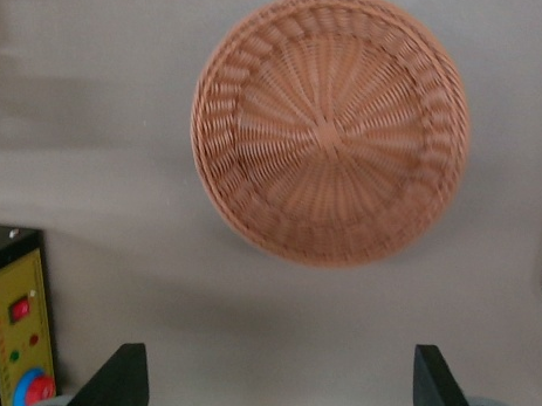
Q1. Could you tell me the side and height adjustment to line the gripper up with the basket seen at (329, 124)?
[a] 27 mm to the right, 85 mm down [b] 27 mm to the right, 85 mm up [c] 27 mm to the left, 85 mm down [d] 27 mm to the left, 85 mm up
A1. [b] 27 mm to the right, 85 mm up

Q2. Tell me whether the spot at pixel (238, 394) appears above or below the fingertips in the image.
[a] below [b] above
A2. [a] below

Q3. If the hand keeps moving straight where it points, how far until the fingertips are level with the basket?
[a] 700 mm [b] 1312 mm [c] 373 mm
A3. [c] 373 mm

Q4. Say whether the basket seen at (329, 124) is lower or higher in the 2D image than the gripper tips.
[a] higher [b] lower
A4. [a] higher

